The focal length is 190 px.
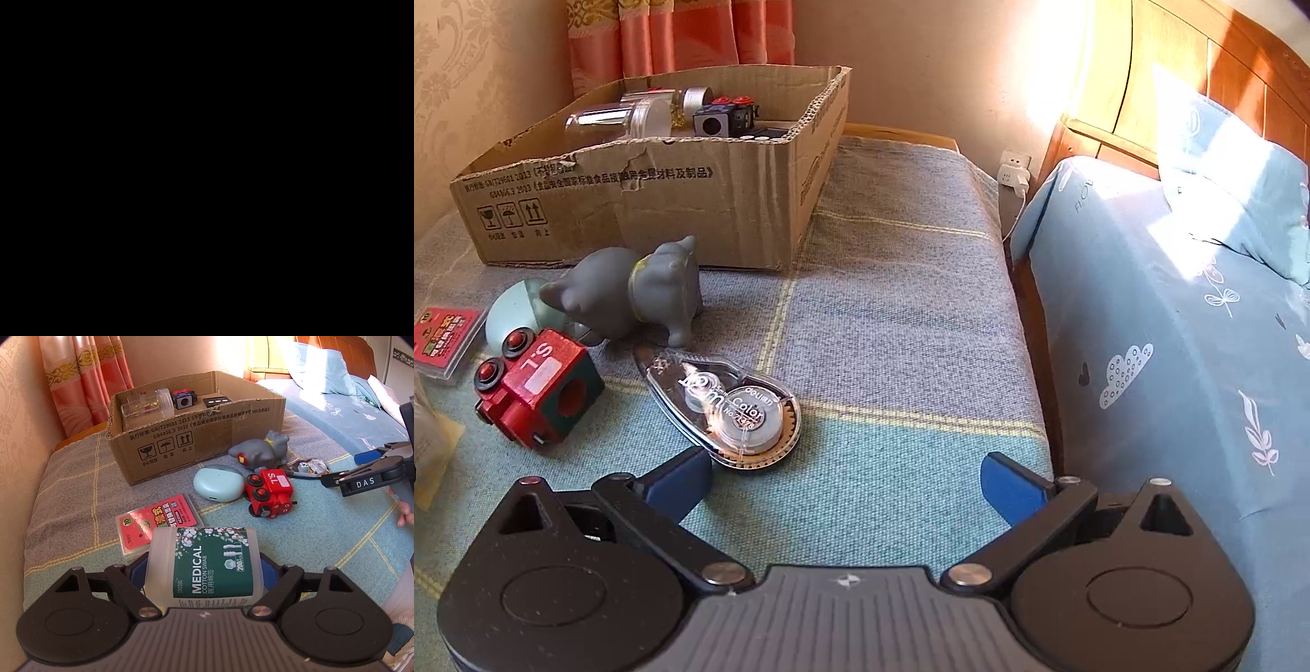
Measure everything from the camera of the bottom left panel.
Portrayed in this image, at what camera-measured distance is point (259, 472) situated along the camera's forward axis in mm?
223

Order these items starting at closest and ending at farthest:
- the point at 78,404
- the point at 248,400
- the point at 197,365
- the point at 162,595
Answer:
the point at 162,595 < the point at 248,400 < the point at 78,404 < the point at 197,365

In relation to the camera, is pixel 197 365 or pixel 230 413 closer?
pixel 230 413

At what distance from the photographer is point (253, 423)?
24.9cm

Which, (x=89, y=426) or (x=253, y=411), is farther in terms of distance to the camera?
(x=89, y=426)

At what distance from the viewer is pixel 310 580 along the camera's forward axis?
8.1cm

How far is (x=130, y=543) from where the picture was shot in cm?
18.5

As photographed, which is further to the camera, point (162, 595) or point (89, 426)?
point (89, 426)

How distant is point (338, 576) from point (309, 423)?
38.1cm

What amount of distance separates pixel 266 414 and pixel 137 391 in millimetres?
291

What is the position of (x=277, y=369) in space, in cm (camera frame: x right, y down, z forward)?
(43.5, -84.9, 87.3)

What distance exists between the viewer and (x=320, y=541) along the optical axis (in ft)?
0.596

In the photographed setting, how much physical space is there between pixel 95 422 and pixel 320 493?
587mm

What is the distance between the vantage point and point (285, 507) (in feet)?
0.636

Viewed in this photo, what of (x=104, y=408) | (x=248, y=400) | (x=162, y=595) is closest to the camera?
(x=162, y=595)

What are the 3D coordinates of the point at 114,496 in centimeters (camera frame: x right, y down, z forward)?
(-12.1, -1.8, 23.8)

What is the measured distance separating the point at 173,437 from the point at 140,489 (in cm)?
8.1

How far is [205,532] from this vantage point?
14.6cm

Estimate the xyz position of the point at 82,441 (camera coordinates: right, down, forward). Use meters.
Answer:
(-0.265, -0.147, 0.339)

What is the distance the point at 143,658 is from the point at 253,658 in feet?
0.098

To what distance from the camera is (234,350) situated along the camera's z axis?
896 millimetres

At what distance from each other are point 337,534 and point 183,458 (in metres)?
0.217

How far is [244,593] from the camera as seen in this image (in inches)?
4.57
